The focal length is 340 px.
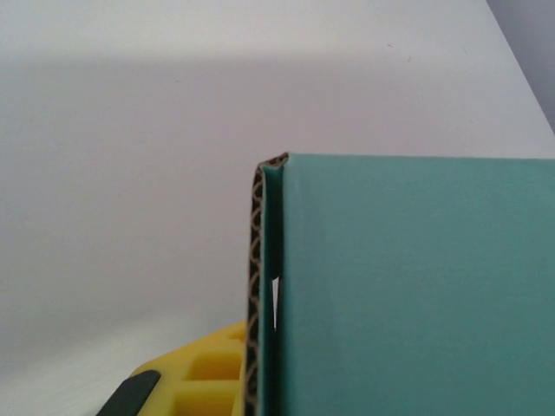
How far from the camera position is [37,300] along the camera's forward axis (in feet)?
0.448

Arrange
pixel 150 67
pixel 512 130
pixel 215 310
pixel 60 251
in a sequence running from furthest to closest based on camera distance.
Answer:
pixel 512 130
pixel 150 67
pixel 215 310
pixel 60 251

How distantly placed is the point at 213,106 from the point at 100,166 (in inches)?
3.07

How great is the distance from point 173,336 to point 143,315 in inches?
0.68

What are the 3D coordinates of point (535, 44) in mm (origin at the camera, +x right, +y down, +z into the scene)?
(446, -279, 576)

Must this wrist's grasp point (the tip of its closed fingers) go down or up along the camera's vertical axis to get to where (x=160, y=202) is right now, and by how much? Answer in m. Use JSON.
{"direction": "up", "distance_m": 0.037}

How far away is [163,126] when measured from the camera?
0.188 m

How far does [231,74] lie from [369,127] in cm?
12.5

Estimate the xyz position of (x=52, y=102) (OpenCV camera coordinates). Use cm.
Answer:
(-10.7, -5.1, 16.2)

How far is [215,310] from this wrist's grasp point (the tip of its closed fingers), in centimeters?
8.7

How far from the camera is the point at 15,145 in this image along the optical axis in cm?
14.9

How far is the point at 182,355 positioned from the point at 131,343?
94 millimetres

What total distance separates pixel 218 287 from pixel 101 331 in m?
0.057

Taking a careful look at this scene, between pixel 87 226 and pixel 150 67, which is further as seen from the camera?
pixel 150 67

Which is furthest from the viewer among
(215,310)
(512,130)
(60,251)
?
(512,130)

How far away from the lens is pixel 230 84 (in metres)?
0.222

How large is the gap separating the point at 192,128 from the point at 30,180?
0.278ft

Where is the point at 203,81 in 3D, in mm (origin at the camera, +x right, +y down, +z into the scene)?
(-44, -79, 212)

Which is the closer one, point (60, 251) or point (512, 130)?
point (60, 251)

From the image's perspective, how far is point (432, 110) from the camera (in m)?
0.348

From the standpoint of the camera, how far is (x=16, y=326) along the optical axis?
13.1 cm

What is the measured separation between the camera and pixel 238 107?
219 millimetres

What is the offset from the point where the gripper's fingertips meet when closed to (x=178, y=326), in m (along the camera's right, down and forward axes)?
(-0.048, 0.022, 0.068)

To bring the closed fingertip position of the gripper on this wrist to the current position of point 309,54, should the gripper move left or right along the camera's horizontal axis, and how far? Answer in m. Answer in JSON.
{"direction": "right", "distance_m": 0.026}

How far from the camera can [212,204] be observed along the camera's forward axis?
18.9cm

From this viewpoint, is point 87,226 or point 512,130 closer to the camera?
point 87,226

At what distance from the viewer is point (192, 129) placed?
0.197 metres
